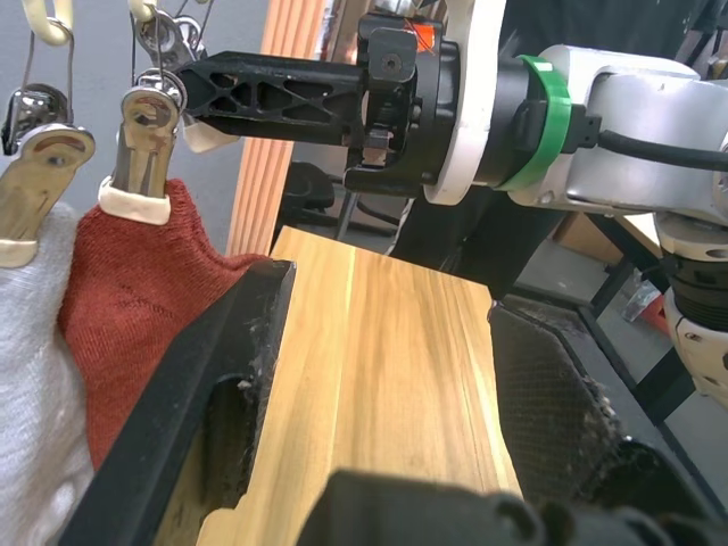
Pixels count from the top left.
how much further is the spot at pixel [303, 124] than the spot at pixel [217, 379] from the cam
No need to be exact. about 81 millimetres
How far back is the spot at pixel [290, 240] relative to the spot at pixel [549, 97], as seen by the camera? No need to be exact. about 440 millimetres
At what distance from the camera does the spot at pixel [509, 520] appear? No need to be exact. about 48 millimetres
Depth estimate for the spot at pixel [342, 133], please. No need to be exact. about 145 millimetres
